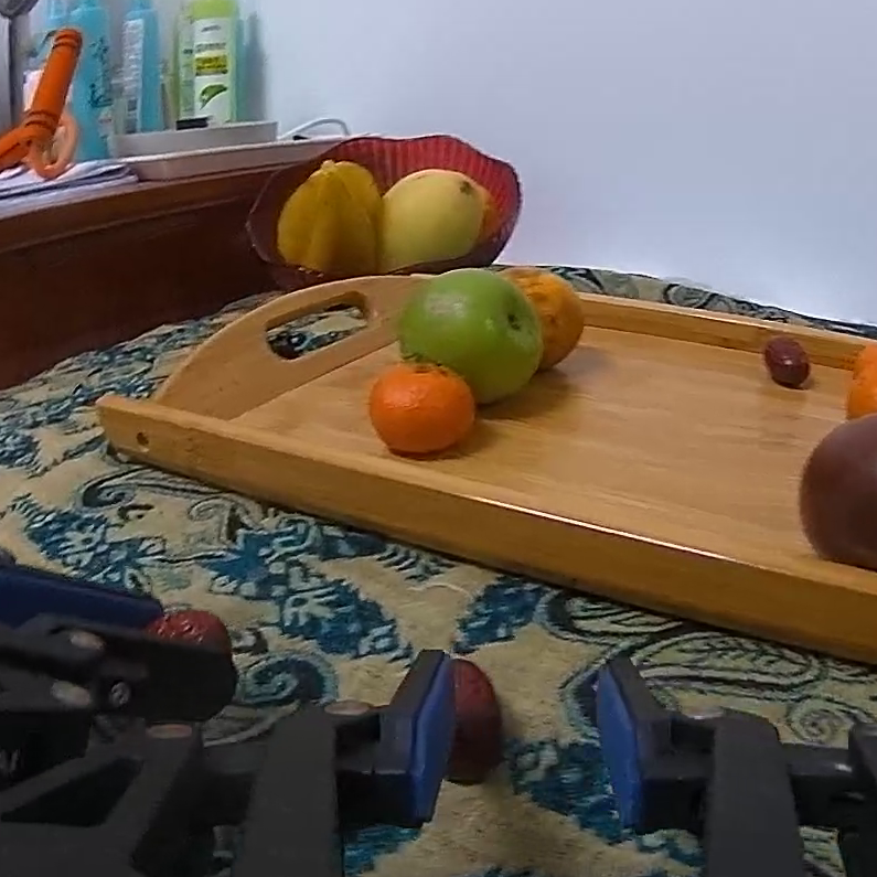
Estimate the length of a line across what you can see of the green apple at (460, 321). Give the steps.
Actual span ≈ 5.9 cm
Edge pixels: (414, 294), (537, 367)
Span in the image = √((537 − 414)² + (367 − 294)²) = 143 px
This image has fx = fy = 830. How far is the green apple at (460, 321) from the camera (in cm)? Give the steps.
Distance from the camera = focal length × actual span ÷ span in the image = 830 × 5.9 ÷ 143 = 34.2 cm
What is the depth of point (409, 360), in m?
0.34
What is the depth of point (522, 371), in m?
0.34
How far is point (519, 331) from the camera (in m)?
0.33
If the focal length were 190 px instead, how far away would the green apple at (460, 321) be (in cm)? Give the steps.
Distance from the camera = focal length × actual span ÷ span in the image = 190 × 5.9 ÷ 143 = 7.8 cm
